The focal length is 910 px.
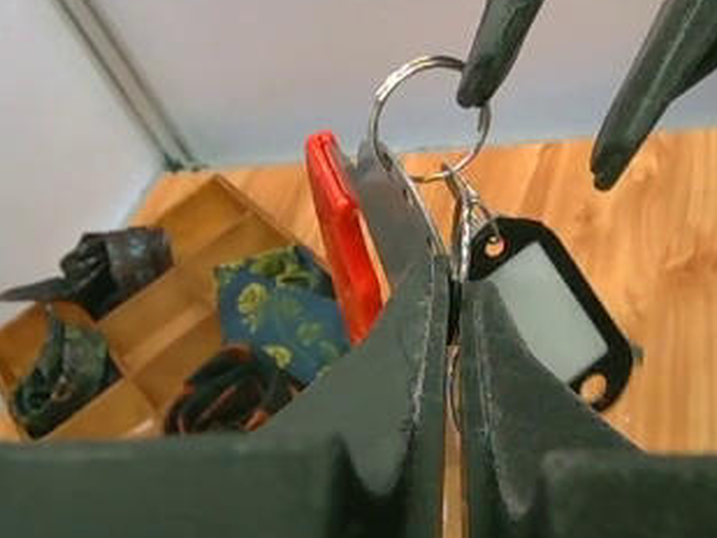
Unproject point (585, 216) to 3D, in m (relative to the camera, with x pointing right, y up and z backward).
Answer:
(0.186, 0.043, -0.726)

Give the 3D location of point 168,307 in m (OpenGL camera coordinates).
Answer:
(-0.162, -0.031, -0.813)

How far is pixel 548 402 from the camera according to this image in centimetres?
9.1

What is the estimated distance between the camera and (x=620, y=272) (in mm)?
671

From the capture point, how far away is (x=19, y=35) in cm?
89.5

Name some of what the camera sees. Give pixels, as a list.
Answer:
- small silver ring [418,107]
- white-and-black tag [553,332]

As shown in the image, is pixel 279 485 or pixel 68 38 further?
pixel 68 38

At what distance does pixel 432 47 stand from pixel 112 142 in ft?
1.235

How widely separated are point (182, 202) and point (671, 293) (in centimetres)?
46.9

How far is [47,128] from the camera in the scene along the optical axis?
928mm

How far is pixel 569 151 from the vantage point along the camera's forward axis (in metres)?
0.790

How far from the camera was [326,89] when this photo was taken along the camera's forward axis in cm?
92.7

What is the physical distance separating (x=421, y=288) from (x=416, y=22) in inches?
28.99

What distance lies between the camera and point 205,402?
25.60 inches

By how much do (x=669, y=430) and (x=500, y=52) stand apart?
48.7 centimetres

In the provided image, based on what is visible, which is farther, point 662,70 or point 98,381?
point 98,381

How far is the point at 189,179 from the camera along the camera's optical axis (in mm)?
1020

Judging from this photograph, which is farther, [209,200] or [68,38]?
[68,38]
